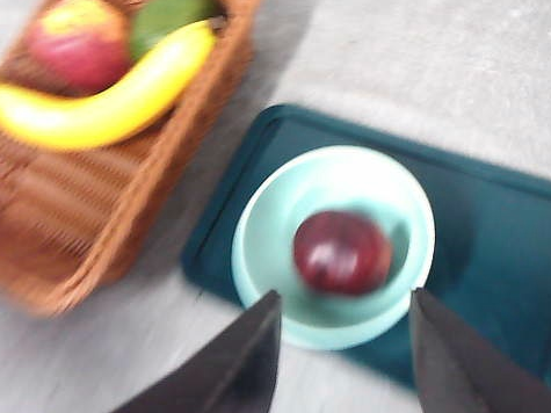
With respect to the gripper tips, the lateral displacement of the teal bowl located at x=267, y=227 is 0.05 m to the left.
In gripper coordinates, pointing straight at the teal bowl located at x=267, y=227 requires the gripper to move down.
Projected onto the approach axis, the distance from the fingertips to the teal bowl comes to 0.20 m.
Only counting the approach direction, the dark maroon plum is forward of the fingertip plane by 0.17 m.
